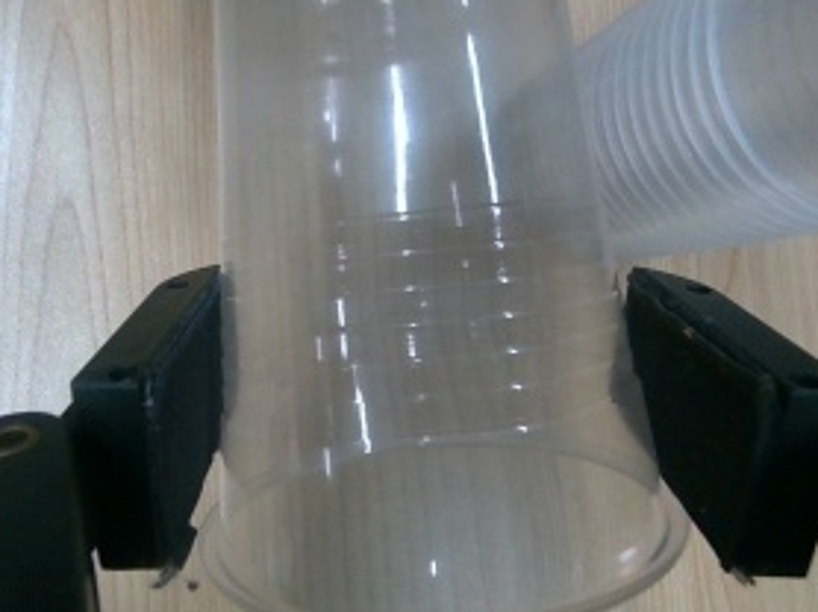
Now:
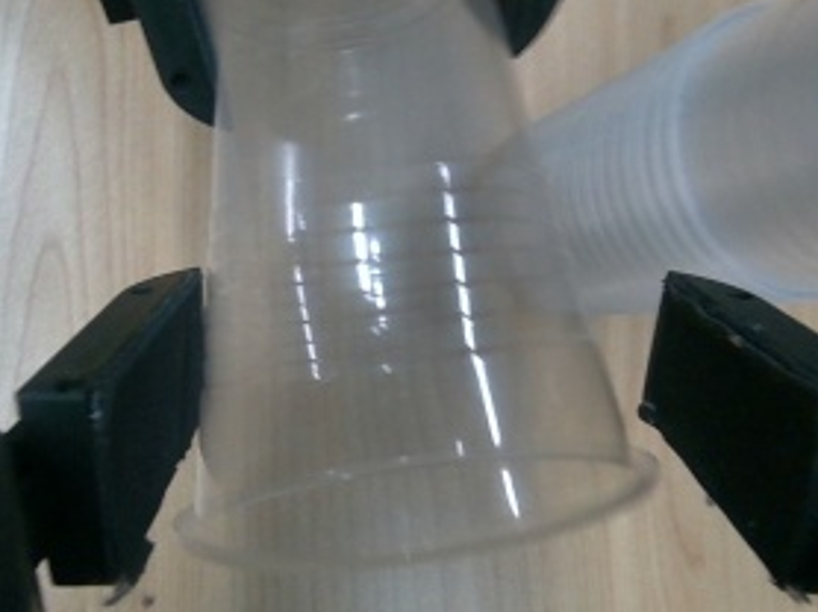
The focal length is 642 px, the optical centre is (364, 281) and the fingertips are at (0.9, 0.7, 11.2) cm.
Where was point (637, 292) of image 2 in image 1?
[678, 230]
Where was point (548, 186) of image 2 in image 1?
[587, 121]
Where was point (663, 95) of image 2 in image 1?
[705, 5]
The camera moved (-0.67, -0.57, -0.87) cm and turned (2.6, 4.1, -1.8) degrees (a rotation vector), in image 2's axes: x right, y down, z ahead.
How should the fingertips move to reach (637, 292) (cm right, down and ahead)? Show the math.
Match in image 1: (678, 230)
Lens distortion: small
Without the rotation = (678, 230) rotated by (-2.6, -4.1, 1.8) degrees = (623, 269)
Parallax in y = 269 - 292 = -23 px
Pixels from centre = 269 - 281 = -12 px
Depth = (focal length * move down - pixels from centre * move ahead) / parallax = (642 * (-0.57) - (-12) * (-0.87)) / (-23) = (-365.94 - 10.44) / (-23) = -376.38 / (-23) = 16.4 cm
Right of the camera = (x - centre x) * depth / focal length = (637 - 364) * 16.4 / 642 = 7.0 cm
Down from the camera = (y - centre y) * depth / focal length = (292 - 281) * 16.4 / 642 = 0.3 cm
From the fingertips = (right, down, depth) - fingertips = (7.0, 0.3, 16.4) - (0.9, 0.7, 11.2) = (6.1, -0.4, 5.2) cm
Between the fingers? no
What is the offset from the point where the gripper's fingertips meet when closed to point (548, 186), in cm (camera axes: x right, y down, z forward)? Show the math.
Match in image 1: (587, 121)
Lens distortion: small
Without the rotation = (587, 121) rotated by (-2.6, -4.1, 1.8) degrees = (539, 161)
Parallax in y = 161 - 186 = -25 px
Pixels from centre = 161 - 281 = -120 px
Depth = (focal length * move down - pixels from centre * move ahead) / parallax = (642 * (-0.57) - (-120) * (-0.87)) / (-25) = (-365.94 - 104.4) / (-25) = -470.34 / (-25) = 18.8 cm
Right of the camera = (x - centre x) * depth / focal length = (548 - 364) * 18.8 / 642 = 5.4 cm
Down from the camera = (y - centre y) * depth / focal length = (186 - 281) * 18.8 / 642 = -2.8 cm
From the fingertips = (right, down, depth) - fingertips = (5.4, -2.8, 18.8) - (0.9, 0.7, 11.2) = (4.5, -3.5, 7.6) cm
Between the fingers? no
